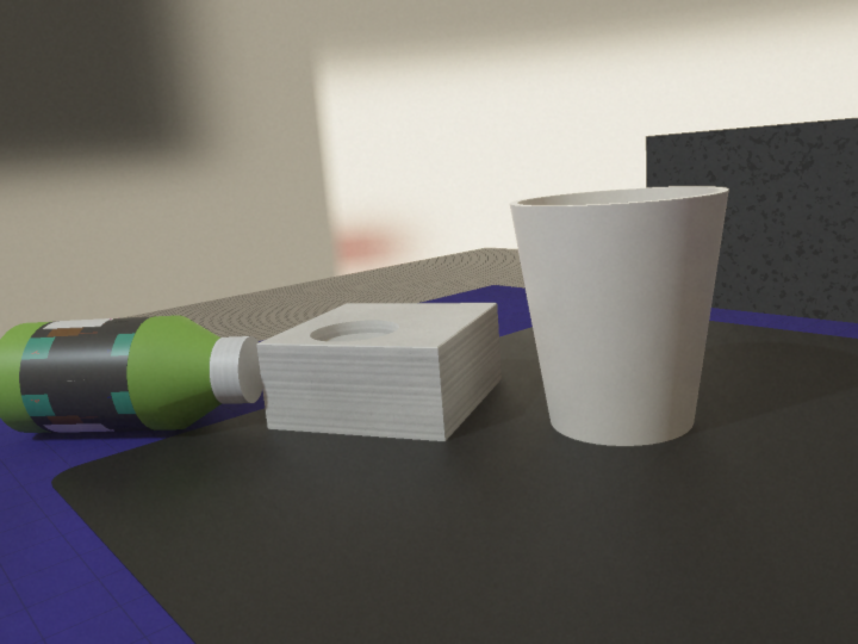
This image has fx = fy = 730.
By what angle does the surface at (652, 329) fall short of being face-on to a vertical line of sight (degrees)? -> 82 degrees.
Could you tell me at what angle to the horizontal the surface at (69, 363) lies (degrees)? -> 61 degrees.
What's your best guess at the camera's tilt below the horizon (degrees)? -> 12 degrees.
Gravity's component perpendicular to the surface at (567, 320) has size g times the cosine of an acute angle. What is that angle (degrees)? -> 82 degrees.
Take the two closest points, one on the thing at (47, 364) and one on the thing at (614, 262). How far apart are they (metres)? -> 0.12 m.
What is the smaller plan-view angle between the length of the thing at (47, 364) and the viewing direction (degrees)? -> 80 degrees.
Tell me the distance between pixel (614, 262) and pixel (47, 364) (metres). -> 0.24 m.
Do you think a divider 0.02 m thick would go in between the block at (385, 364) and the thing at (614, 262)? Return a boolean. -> True
